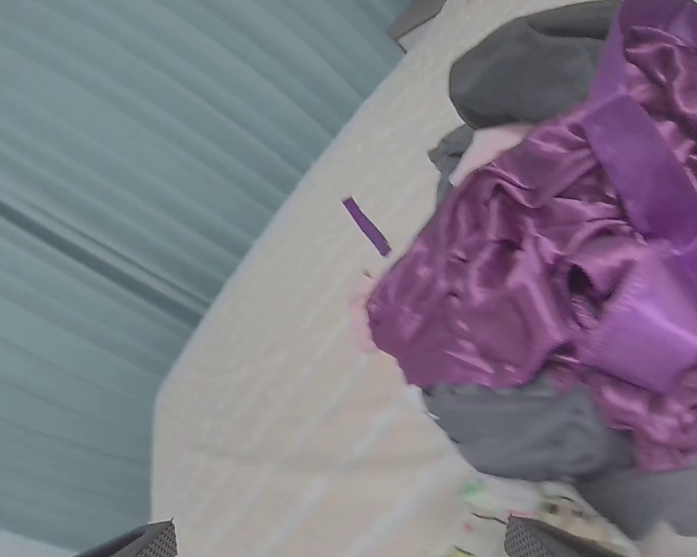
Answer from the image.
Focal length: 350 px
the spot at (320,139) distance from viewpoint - 1.333m
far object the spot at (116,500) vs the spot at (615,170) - the spot at (116,500)
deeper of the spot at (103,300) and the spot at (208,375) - the spot at (103,300)
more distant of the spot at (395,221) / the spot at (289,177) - the spot at (289,177)
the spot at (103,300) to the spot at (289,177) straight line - 0.830m
